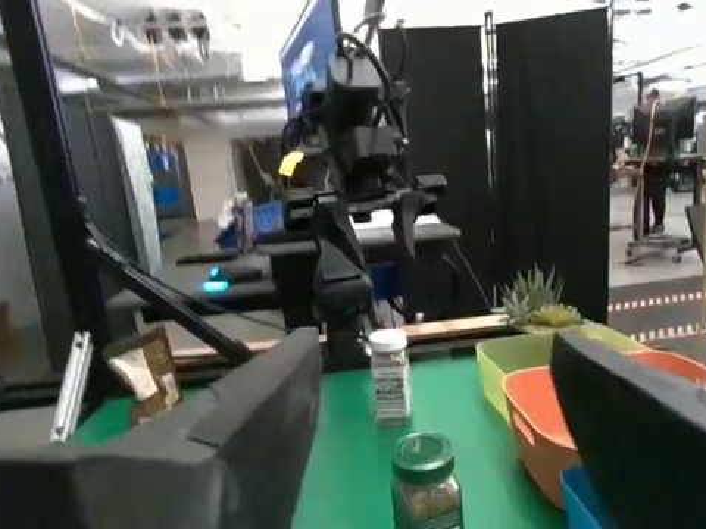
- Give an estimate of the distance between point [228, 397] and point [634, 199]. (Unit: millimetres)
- Approx. 5641 millimetres
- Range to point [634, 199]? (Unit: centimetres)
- Approx. 479 centimetres
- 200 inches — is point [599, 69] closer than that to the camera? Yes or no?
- Yes
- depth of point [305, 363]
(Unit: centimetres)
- Approx. 9 centimetres
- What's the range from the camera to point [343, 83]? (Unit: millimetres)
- Approx. 496 millimetres
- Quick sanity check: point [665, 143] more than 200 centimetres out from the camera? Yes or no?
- Yes
